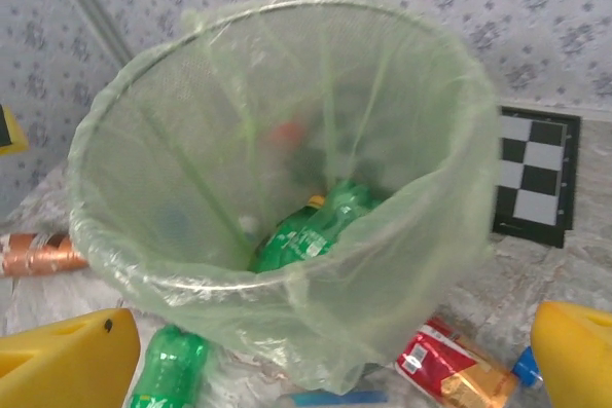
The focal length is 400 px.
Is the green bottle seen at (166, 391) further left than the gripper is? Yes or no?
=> Yes
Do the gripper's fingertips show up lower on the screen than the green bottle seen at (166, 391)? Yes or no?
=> No.
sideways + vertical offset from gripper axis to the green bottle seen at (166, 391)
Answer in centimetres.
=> You'd move 15.6 cm to the left and 27.5 cm down.
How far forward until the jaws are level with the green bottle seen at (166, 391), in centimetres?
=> 18.3 cm from the fingertips.
